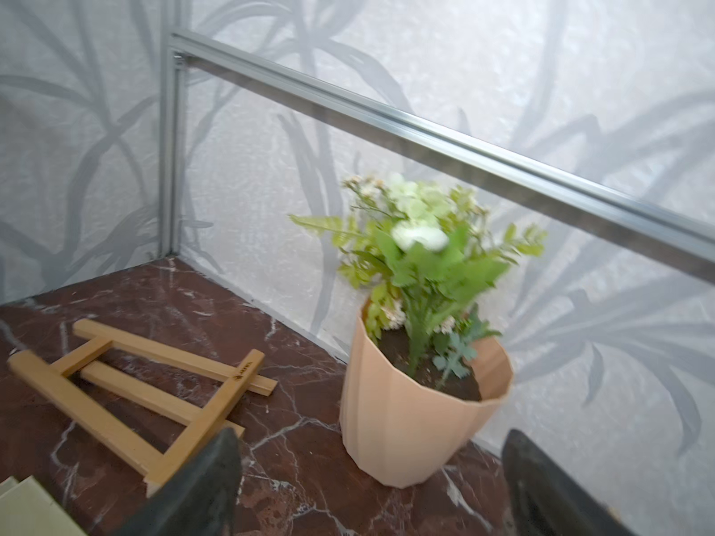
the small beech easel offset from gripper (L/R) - Left by 370mm
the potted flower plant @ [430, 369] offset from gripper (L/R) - Right by 77mm
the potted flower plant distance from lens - 390mm
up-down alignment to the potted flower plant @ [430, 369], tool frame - Down by 194mm
